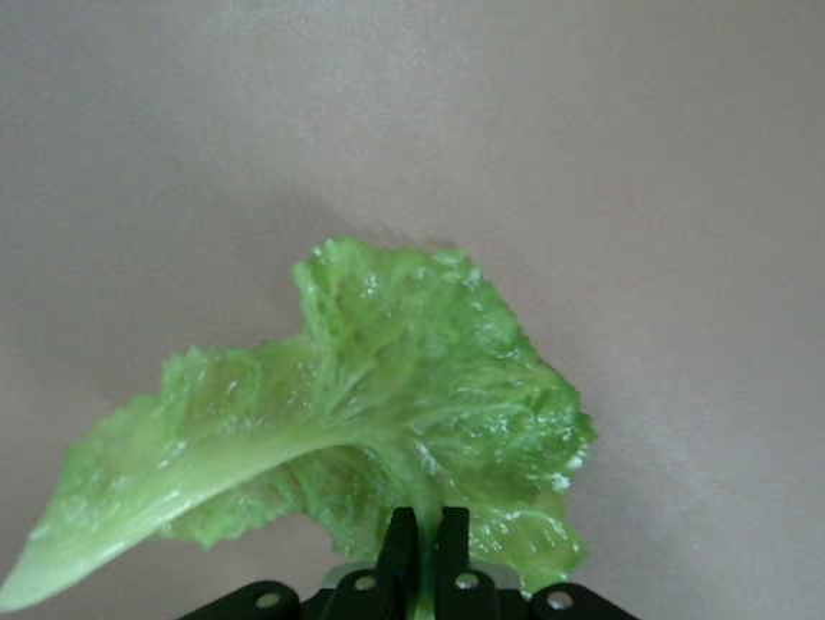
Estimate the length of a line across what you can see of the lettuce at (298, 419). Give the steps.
Actual size ≈ 14.3 cm
Edges: (93, 427), (580, 409)
Apparent size = √((580 - 93)² + (427 - 409)²) = 487 px
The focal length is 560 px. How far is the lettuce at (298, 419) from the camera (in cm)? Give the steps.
Distance from the camera = focal length · actual size / apparent size = 560 · 14.3 / 487 = 16.4 cm
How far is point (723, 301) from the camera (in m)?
0.193
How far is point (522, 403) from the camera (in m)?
0.166
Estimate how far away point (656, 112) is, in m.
0.180
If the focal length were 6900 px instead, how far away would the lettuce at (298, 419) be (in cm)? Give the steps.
Distance from the camera = focal length · actual size / apparent size = 6900 · 14.3 / 487 = 202.6 cm
